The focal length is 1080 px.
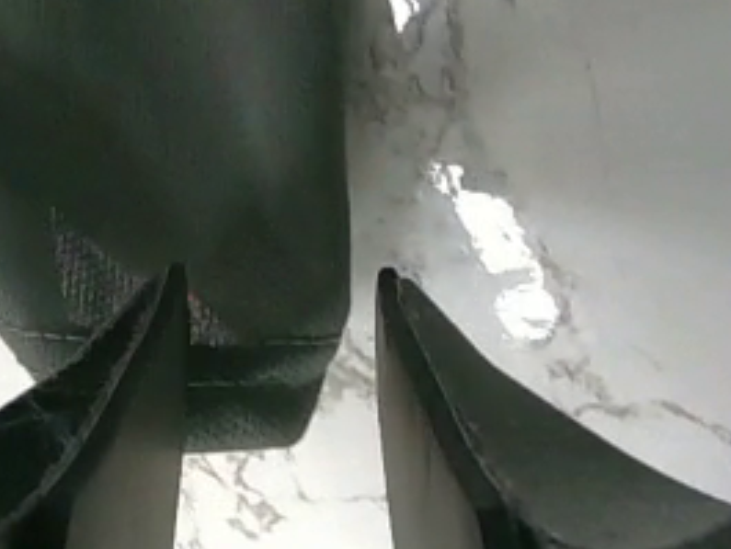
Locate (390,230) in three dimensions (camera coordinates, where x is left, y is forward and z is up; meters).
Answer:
(-0.004, 0.176, 0.007)

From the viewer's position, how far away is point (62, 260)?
7.10 inches

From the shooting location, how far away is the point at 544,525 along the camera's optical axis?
0.069 m

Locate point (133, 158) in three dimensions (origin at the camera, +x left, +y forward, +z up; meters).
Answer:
(0.038, 0.172, 0.019)

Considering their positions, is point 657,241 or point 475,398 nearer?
point 475,398

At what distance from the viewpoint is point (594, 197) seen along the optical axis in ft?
0.531

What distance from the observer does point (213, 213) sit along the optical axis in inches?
6.78

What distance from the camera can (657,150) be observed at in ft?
0.509

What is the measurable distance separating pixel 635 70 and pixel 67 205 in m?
0.093

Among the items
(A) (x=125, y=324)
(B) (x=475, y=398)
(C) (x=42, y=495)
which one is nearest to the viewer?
(C) (x=42, y=495)

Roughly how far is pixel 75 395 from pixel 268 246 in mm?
75

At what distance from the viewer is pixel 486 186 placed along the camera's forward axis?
16.7 centimetres

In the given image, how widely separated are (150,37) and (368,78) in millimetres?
35

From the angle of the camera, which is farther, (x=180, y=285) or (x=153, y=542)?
(x=180, y=285)

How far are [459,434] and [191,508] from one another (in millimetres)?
141

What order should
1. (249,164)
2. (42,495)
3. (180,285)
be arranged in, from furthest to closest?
(249,164) → (180,285) → (42,495)

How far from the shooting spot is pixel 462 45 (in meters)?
0.157

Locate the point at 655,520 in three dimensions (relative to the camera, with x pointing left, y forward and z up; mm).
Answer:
(-18, 72, -15)

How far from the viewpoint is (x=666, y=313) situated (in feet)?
0.551

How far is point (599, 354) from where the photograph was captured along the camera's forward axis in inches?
6.89

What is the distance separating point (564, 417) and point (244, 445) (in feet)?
0.341

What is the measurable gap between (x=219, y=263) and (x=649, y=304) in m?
0.067
